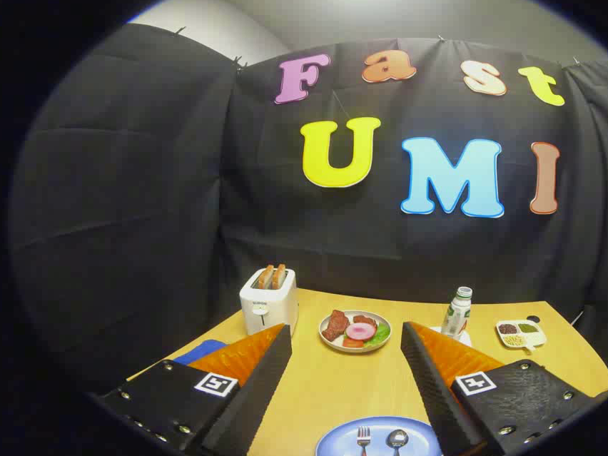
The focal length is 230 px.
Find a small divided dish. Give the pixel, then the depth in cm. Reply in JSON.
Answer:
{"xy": [521, 332], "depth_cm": 36.5}

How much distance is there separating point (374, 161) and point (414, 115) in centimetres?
24.7

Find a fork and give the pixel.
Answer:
[363, 442]

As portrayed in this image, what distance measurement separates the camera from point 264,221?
0.889 metres

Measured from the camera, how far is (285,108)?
804mm

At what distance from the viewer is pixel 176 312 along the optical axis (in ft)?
2.343

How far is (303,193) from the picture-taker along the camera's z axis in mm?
814

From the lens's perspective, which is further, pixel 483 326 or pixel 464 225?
pixel 464 225

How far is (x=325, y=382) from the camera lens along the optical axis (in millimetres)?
367

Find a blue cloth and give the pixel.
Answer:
(195, 350)

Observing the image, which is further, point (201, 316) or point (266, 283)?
point (201, 316)

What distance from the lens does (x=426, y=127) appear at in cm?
61.7

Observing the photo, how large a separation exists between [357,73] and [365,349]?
1042 millimetres

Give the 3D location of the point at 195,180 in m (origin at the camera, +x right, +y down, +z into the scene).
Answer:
(-0.427, -0.202, 0.801)

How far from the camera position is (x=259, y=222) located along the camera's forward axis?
89.8 cm

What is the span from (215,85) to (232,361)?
1.072 meters

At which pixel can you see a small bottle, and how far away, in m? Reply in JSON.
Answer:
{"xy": [458, 312], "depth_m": 0.401}

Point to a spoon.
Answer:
[395, 442]

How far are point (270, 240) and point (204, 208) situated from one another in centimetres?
31.1

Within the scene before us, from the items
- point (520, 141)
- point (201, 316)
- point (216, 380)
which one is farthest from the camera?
point (201, 316)

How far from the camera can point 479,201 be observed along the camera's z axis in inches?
22.81

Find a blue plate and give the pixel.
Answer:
(334, 454)

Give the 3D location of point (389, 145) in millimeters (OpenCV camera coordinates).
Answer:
(272, -318, 676)
